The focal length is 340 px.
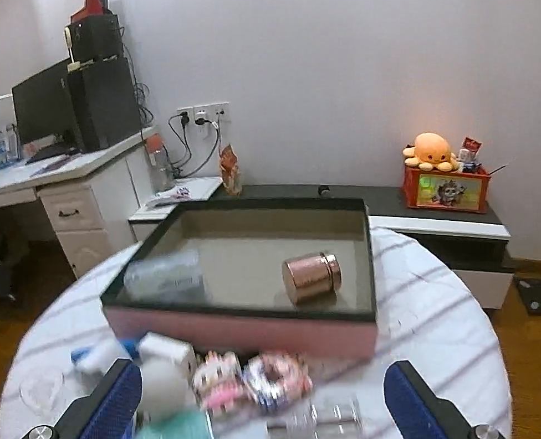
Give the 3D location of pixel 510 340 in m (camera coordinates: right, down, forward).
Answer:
(0.961, 0.434, 1.045)

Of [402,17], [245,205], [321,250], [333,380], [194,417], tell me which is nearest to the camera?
[194,417]

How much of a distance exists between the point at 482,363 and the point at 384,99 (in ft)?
3.982

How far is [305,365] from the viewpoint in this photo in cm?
28.2

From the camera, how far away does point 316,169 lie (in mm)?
1468

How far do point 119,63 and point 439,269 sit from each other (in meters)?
1.429

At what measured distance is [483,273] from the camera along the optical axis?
1.070 m

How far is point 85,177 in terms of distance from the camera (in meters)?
1.110

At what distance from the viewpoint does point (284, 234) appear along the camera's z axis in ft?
1.643

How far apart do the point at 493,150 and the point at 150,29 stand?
1.570m

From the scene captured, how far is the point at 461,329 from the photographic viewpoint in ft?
0.985

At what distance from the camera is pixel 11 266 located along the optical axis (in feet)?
6.432

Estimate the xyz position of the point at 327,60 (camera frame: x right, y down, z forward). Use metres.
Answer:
(0.225, -0.643, 1.249)

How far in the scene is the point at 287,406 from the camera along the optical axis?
25.2cm

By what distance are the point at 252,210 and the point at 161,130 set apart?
3.955ft

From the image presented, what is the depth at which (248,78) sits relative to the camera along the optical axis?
1348 mm

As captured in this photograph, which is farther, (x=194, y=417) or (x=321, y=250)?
(x=321, y=250)

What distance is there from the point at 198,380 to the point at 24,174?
60.08 inches

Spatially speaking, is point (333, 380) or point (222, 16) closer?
point (333, 380)

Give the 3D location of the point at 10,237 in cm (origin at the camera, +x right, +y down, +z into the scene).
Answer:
(-192.4, 4.8, 200.6)

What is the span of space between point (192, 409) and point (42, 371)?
206 millimetres

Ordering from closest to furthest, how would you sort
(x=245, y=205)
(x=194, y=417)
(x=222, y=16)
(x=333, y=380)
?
1. (x=194, y=417)
2. (x=333, y=380)
3. (x=245, y=205)
4. (x=222, y=16)

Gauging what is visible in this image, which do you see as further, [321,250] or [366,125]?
[366,125]
